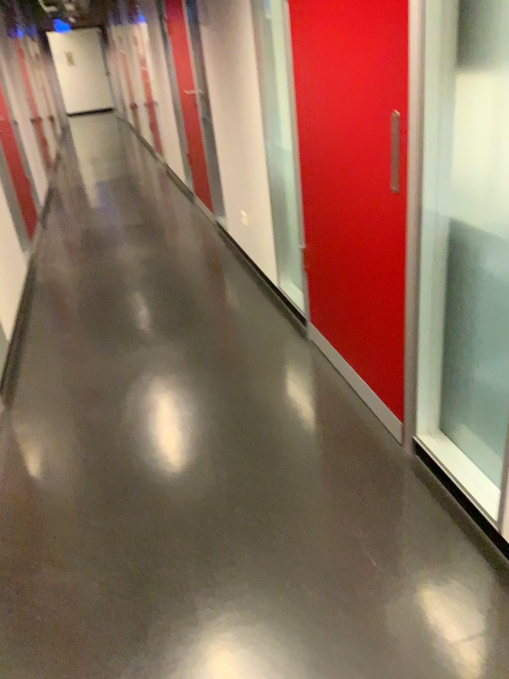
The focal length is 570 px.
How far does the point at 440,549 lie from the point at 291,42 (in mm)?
2001

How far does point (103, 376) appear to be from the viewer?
279cm

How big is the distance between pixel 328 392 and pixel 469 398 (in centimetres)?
76

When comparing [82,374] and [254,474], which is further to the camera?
[82,374]

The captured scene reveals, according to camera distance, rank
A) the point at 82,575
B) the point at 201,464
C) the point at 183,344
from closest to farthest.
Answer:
the point at 82,575
the point at 201,464
the point at 183,344

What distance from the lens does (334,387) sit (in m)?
2.47

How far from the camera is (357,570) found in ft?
5.29

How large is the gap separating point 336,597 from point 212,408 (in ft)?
3.49

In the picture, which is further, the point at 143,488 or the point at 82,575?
the point at 143,488

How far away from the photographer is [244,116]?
128 inches

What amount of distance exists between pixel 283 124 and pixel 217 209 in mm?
2123

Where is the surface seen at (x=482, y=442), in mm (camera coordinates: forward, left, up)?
(1734, -700, -339)

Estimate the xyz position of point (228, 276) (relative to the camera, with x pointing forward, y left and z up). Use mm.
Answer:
(3857, 172, 382)

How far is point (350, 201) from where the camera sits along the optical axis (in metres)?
2.08

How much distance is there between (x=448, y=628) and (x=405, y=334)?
2.79 feet

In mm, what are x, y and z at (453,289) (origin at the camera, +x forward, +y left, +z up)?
(1733, -611, 131)

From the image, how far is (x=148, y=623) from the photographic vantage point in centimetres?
154

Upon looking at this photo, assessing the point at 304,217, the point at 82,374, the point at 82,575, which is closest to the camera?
the point at 82,575

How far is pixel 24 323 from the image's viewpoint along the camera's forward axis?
3.21 metres

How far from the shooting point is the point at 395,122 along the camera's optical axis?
1.66 metres

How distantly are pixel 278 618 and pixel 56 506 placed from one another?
2.98 ft

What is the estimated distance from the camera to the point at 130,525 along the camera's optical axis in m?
1.86

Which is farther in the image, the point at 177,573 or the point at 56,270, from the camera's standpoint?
the point at 56,270
